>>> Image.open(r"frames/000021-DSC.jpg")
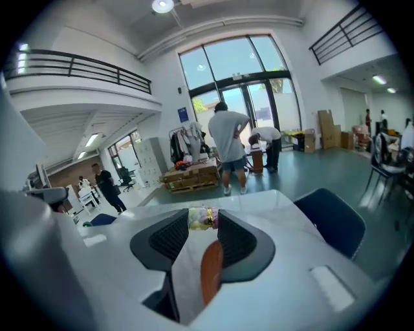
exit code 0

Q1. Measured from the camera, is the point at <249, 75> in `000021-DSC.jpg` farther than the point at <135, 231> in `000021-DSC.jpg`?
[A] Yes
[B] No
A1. A

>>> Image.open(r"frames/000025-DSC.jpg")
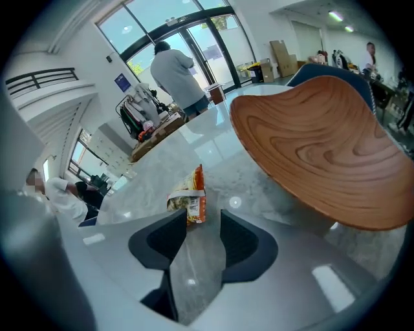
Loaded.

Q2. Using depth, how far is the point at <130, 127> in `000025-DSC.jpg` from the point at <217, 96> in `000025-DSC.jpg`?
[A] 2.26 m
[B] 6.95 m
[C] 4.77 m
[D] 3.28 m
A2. A

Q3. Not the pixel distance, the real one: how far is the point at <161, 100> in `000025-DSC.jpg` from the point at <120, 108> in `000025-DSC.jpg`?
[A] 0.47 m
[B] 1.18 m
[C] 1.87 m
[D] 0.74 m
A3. B

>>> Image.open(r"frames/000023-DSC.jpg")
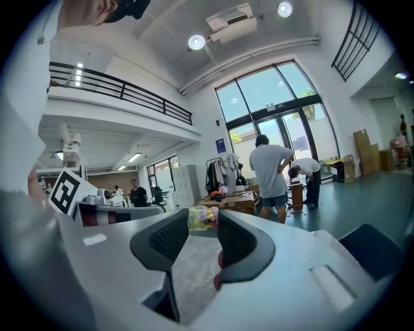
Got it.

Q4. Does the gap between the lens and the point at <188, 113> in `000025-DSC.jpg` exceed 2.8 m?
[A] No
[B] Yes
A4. A

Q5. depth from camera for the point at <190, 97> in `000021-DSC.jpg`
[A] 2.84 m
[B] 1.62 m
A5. A

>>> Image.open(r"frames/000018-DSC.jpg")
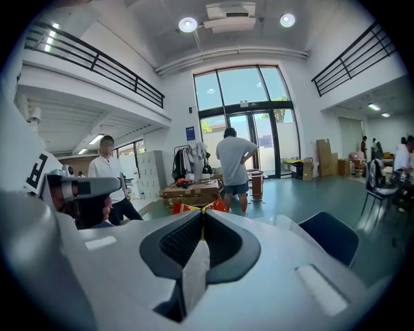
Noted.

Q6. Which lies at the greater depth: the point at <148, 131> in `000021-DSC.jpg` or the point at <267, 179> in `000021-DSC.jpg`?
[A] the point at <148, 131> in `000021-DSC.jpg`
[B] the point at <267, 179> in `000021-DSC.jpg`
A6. A

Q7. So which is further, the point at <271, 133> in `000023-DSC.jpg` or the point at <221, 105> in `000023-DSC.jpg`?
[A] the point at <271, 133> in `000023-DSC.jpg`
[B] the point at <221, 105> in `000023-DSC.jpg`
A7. B

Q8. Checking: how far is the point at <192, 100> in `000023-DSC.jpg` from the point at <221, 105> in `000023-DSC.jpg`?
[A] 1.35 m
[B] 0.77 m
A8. A

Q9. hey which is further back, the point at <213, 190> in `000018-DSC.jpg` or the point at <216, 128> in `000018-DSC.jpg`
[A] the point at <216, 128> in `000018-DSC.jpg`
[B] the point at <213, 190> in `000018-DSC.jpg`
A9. A

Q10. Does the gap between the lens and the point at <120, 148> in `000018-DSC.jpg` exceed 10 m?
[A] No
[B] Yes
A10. A

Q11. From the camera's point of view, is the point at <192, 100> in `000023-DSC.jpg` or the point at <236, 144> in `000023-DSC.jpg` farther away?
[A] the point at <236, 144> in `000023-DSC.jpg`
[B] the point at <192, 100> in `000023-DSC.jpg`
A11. B

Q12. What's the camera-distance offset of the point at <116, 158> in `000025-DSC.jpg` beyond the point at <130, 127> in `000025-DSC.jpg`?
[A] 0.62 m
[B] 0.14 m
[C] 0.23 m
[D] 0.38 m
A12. D

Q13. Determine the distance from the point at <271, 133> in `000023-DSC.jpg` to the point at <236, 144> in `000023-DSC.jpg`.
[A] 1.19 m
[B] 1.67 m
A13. A

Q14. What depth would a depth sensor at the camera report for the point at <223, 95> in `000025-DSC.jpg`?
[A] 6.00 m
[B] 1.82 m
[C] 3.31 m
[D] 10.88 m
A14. B

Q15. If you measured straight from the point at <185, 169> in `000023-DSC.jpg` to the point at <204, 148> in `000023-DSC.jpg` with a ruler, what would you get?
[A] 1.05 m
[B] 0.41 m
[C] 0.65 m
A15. A

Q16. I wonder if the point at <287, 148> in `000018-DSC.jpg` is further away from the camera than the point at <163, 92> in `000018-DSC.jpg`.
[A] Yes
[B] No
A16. B

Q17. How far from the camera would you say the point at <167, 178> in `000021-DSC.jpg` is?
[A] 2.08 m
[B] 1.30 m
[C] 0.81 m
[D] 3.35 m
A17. A

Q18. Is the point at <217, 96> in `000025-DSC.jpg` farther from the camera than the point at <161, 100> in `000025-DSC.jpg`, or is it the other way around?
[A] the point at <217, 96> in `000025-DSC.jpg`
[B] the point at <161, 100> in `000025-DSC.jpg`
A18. B

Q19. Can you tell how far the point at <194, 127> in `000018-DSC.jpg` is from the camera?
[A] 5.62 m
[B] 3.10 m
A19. B

